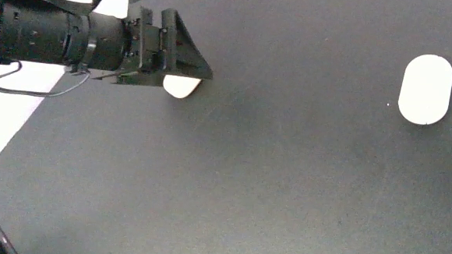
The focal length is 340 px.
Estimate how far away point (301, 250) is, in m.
0.29
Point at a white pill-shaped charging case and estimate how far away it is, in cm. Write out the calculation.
Pixel: (425, 89)
Edges: (401, 84), (450, 95)
Apparent size = √((450 - 401)² + (95 - 84)²) = 50 px
True size ≈ 4.1 cm
Depth = focal length · true size / apparent size = 340 · 4.1 / 50 = 27.9 cm
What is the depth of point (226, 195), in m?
0.34
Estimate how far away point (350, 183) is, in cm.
30.1
